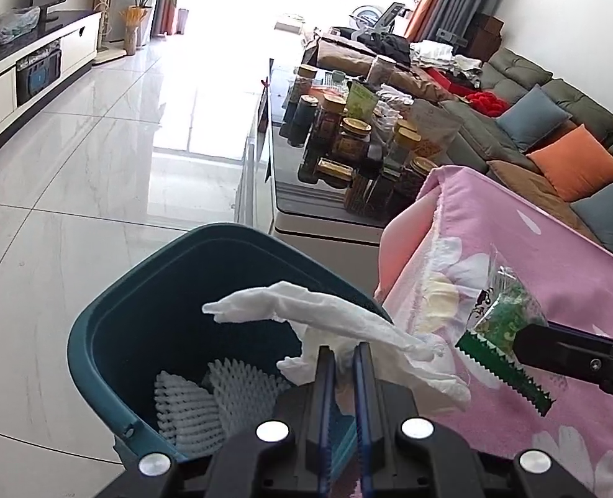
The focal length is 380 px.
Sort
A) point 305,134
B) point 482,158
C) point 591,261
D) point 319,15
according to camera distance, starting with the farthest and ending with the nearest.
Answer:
point 319,15
point 482,158
point 305,134
point 591,261

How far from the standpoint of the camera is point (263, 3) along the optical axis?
147.68 inches

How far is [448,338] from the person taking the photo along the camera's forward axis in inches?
8.29

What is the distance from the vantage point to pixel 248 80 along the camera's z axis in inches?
97.11

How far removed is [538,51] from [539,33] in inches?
6.98

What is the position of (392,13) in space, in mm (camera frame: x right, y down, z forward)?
(691, -2021, 2761)

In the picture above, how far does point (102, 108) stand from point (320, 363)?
2.060 meters

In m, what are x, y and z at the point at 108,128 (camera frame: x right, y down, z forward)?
(-0.946, -0.567, 1.572)

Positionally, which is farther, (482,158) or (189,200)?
(482,158)

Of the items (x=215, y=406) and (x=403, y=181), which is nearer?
(x=215, y=406)

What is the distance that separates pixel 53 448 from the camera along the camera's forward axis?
60.2 cm

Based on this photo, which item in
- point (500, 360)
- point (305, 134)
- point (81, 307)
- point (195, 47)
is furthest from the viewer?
point (195, 47)

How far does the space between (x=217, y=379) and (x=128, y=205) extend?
1.120 meters

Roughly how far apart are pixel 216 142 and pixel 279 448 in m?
1.785

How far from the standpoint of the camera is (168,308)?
0.270 metres

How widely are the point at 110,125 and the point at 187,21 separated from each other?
2.221 m

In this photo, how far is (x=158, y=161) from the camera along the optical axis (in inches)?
58.29

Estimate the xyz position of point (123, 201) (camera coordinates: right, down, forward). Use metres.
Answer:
(-0.654, -0.169, 1.240)

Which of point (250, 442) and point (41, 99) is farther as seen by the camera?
point (41, 99)

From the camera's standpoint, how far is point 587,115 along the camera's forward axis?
1.632 m

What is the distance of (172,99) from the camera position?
1.959 meters

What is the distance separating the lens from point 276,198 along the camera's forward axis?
2.761ft

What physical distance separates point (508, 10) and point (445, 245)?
11.712 feet
